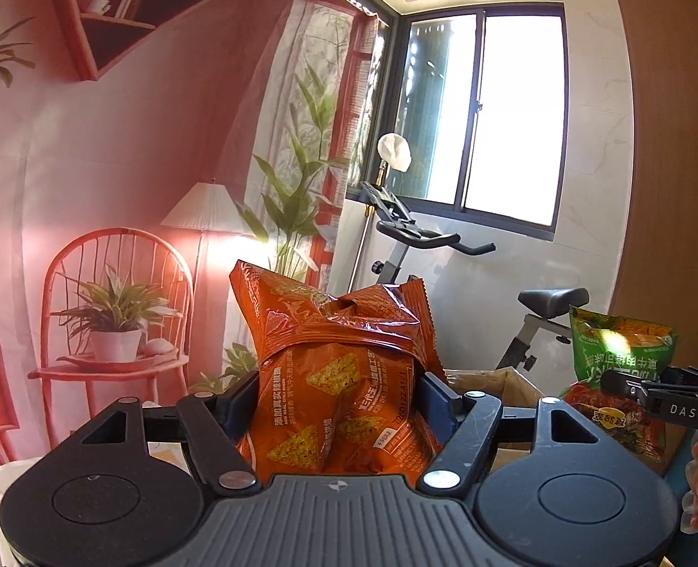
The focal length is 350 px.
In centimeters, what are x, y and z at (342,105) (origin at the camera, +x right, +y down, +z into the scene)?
(-2.0, -59.9, 105.7)

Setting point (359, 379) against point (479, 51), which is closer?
point (359, 379)

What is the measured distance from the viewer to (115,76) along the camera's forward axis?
1.788 ft

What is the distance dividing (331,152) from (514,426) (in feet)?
3.613

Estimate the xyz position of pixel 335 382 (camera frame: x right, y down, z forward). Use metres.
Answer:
(-0.004, 0.033, 0.112)

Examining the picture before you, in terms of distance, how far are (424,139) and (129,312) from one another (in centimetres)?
170.2

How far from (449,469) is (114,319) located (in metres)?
0.866

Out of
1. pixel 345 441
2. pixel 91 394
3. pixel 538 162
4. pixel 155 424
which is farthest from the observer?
pixel 538 162

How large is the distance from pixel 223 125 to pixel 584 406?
0.910m

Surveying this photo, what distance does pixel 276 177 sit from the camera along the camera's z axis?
0.952m

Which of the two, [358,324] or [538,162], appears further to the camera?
[538,162]

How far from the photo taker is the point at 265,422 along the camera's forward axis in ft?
0.349

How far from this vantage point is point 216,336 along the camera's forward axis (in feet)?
3.062

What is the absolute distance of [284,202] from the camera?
39.31 inches

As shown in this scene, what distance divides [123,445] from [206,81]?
90.1 centimetres

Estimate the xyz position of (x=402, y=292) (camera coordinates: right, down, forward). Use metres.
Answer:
(0.024, 0.004, 0.156)

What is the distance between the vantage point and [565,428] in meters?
0.076

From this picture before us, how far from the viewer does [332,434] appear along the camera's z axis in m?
0.108

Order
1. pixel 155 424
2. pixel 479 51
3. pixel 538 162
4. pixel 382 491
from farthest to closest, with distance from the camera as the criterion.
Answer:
pixel 479 51 > pixel 538 162 > pixel 155 424 > pixel 382 491

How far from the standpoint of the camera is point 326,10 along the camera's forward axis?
889 mm

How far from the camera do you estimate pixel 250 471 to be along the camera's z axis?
6.1 cm

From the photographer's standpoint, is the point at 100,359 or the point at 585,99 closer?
the point at 100,359

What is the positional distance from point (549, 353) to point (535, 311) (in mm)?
333
